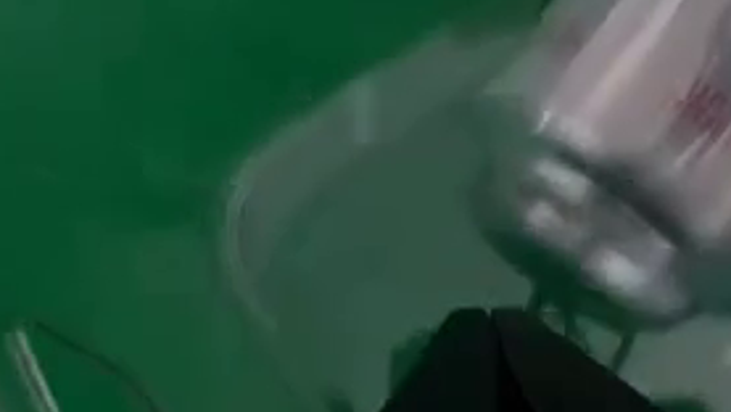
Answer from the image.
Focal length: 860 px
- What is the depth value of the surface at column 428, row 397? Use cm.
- Around 7.9 cm.
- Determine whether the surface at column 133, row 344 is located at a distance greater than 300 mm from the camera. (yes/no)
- No.
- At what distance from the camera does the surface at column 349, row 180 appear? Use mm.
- Around 222 mm.
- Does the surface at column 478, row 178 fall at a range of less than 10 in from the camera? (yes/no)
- Yes.
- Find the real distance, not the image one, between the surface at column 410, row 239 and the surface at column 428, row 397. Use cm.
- Around 13.7 cm.
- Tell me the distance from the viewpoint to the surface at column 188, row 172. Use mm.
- Around 228 mm.
